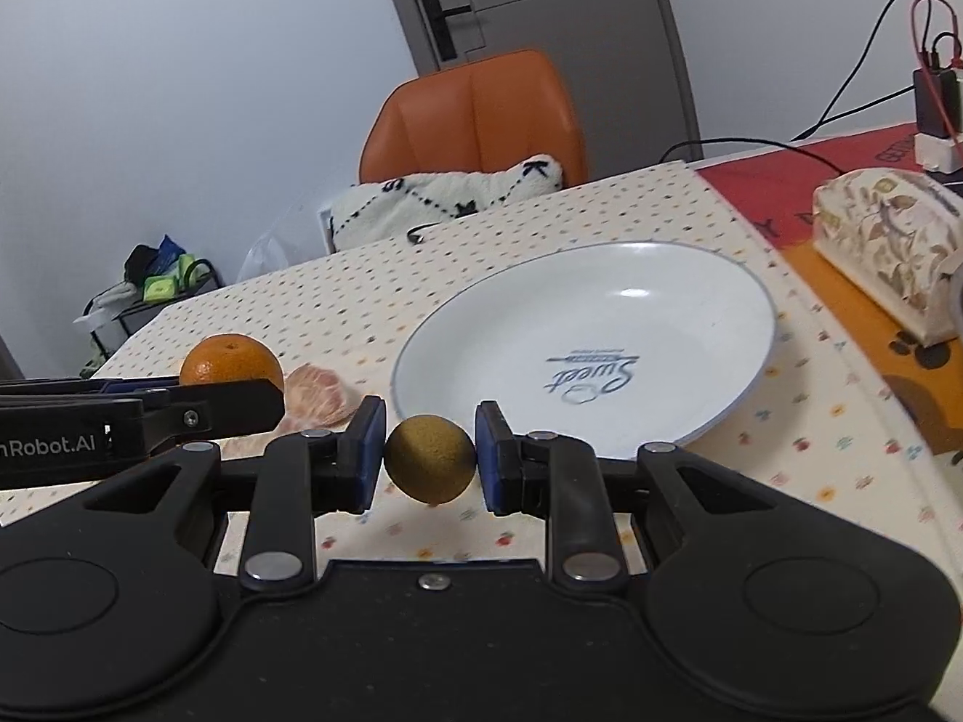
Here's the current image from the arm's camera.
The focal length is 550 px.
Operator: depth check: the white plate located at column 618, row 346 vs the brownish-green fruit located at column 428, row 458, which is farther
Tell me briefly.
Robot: the white plate
